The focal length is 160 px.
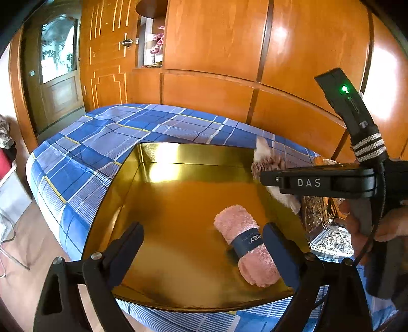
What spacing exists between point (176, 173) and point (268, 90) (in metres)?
0.415

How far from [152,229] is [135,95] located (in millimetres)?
705

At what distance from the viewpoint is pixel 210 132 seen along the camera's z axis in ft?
1.463

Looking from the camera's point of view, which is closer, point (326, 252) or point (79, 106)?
point (326, 252)

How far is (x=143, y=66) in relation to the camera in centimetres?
58.5

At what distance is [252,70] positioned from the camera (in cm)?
41.2

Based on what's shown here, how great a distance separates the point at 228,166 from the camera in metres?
0.336

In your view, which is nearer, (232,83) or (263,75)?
(263,75)

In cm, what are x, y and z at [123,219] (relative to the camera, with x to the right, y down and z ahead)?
(-12.6, 6.6, 22.1)

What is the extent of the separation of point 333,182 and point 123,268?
0.458 ft

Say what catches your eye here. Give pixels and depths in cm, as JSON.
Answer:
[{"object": "rolled pink towel", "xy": [244, 245], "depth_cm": 17.3}, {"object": "blue plaid bed cover", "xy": [102, 143], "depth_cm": 37.2}, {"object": "open gold tin", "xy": [179, 153], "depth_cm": 31.7}]

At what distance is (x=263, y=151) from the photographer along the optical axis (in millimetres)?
191

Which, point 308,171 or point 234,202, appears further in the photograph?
point 234,202

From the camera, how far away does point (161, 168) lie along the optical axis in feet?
1.038

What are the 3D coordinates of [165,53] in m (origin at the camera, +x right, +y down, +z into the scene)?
(-0.148, -0.497, 0.467)

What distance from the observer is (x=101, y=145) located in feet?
1.197

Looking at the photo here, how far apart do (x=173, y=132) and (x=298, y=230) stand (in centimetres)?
38.8

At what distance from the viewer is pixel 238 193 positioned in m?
0.284
